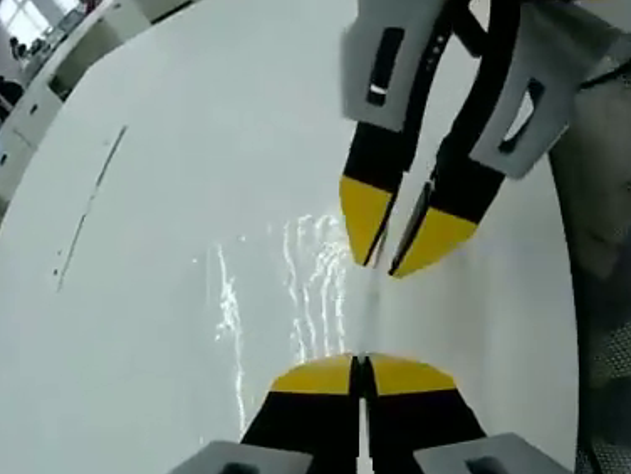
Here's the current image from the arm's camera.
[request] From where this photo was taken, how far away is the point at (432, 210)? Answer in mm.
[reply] about 138 mm
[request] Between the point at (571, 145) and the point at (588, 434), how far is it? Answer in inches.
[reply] about 7.8 in
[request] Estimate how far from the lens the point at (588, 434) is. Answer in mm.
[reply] about 140 mm
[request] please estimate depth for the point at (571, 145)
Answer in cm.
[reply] about 19.9 cm
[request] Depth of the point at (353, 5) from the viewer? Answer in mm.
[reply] about 415 mm
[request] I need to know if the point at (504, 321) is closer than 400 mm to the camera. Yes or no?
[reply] yes
